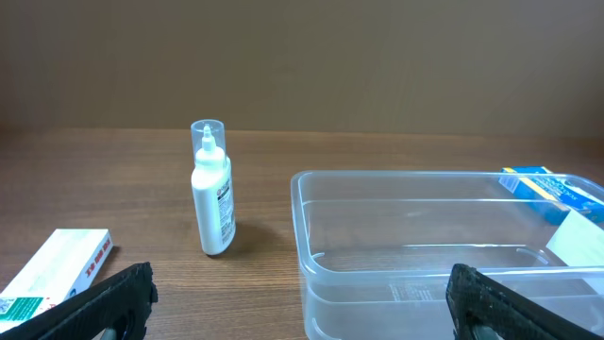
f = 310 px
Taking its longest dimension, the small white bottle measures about 14.1 cm.
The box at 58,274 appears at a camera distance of 26.8 cm.
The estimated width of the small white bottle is 3.7 cm.
